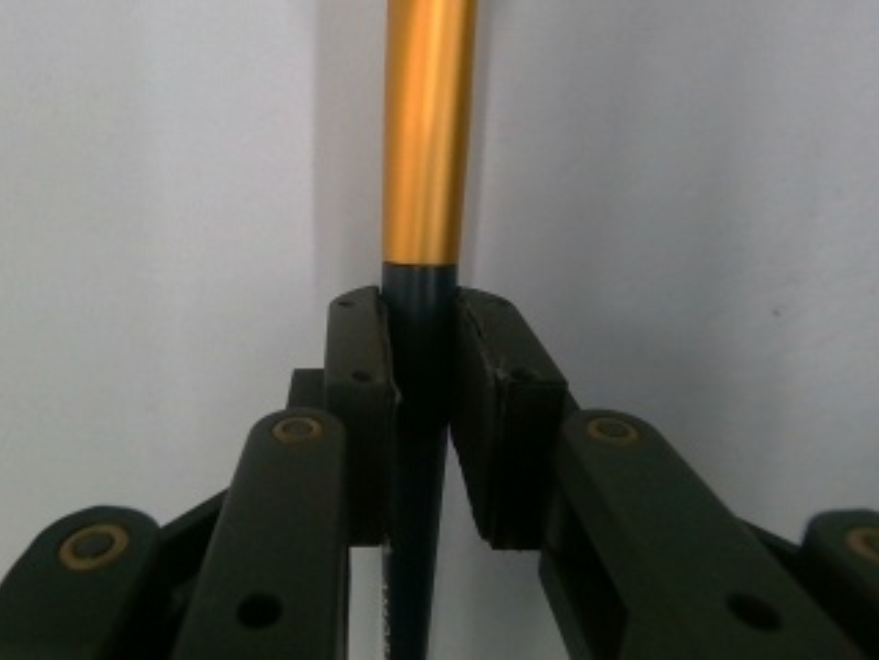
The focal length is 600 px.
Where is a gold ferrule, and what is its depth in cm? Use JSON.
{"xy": [407, 237], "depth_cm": 9.1}
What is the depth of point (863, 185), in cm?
11.1
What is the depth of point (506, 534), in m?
0.082
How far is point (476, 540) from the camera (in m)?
0.130
